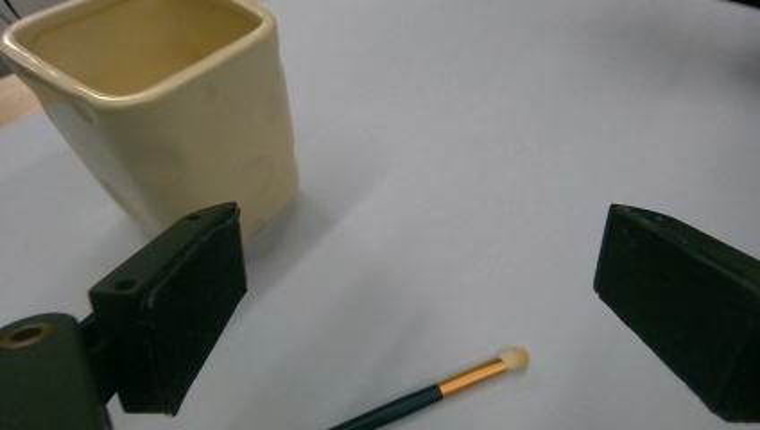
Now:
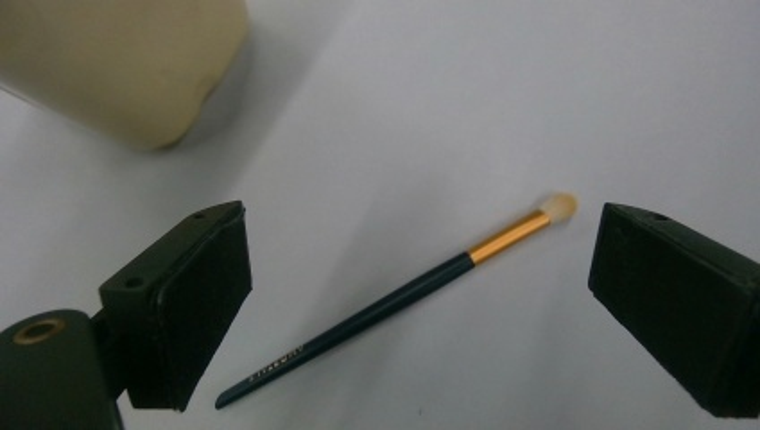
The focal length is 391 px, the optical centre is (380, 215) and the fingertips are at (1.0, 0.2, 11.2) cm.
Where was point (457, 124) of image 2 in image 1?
[440, 281]
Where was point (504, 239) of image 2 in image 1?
[469, 377]
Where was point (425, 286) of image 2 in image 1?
[395, 410]
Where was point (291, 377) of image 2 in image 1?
out of view
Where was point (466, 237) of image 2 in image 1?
[438, 372]
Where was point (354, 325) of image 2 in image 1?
out of view
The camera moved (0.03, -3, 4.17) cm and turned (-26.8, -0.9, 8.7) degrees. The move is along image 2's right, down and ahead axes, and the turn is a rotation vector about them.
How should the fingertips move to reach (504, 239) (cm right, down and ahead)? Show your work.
In image 1: (469, 377)
Lens distortion: small
With the camera's turn undone = (469, 377) rotated by (26.8, 0.9, -8.7) degrees = (478, 172)
Disparity in y = 172 - 239 = -67 px
Pixels from centre = 172 - 215 = -43 px
Depth = (focal length · move down - pixels from centre · move ahead) / disparity = (391 · (-3) - (-43) · 4.17) / (-67) = (-1173 - (-179.31)) / (-67) = -993.69 / (-67) = 14.8 cm
Right of the camera = (x - centre x) · depth / focal length = (504 - 380) · 14.8 / 391 = 4.7 cm
Down from the camera = (y - centre y) · depth / focal length = (239 - 215) · 14.8 / 391 = 0.9 cm
Offset = (right, down, depth) - fingertips = (4.7, 0.9, 14.8) - (1.0, 0.2, 11.2) = (3.7, 0.7, 3.6) cm
Would the fingertips close on that exact spot? no
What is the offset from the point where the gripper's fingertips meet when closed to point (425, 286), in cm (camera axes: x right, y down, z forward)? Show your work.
In image 1: (395, 410)
Lens distortion: small
With the camera's turn undone = (395, 410) rotated by (26.8, 0.9, -8.7) degrees = (413, 209)
Disparity in y = 209 - 286 = -77 px
Pixels from centre = 209 - 215 = -6 px
Depth = (focal length · move down - pixels from centre · move ahead) / disparity = (391 · (-3) - (-6) · 4.17) / (-77) = (-1173 - (-25.02)) / (-77) = -1147.98 / (-77) = 14.9 cm
Right of the camera = (x - centre x) · depth / focal length = (425 - 380) · 14.9 / 391 = 1.7 cm
Down from the camera = (y - centre y) · depth / focal length = (286 - 215) · 14.9 / 391 = 2.7 cm
Offset = (right, down, depth) - fingertips = (1.7, 2.7, 14.9) - (1.0, 0.2, 11.2) = (0.7, 2.5, 3.7) cm
Would the fingertips close on that exact spot? no
